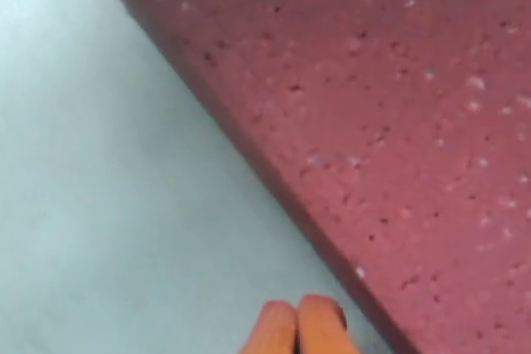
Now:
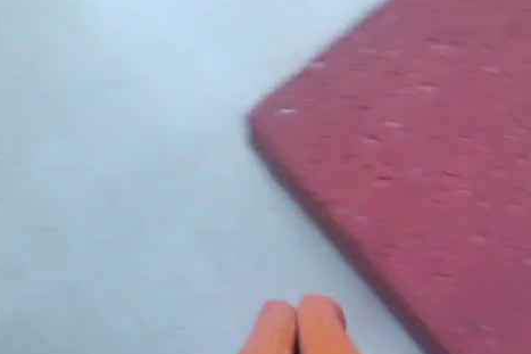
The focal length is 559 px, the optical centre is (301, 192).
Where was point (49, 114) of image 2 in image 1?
[54, 189]
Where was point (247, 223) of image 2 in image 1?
hidden
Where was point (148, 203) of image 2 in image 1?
[177, 316]
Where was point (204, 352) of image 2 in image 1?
out of view
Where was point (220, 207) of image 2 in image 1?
hidden
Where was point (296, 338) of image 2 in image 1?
on the gripper
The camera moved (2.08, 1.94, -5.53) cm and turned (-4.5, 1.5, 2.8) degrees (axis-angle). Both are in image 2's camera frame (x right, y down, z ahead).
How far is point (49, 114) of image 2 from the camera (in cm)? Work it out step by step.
Same point in image 1: (54, 189)
Lens distortion: small
With the camera's turn undone = (54, 189) rotated by (4.5, -1.5, -2.8) degrees = (35, 157)
Parallax in y = 157 − 114 = 43 px
Pixels from centre = 157 − 192 = -35 px
Depth = (focal length × move down − pixels from centre × move ahead) / parallax = (559 × 1.94 − (-35) × (-5.53)) / 43 = (1084.46 − 193.55) / 43 = 890.91 / 43 = 20.7 cm
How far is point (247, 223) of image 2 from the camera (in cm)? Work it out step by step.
Same point in image 1: hidden, so can't triangulate
Estimated depth ≈ 21.2 cm
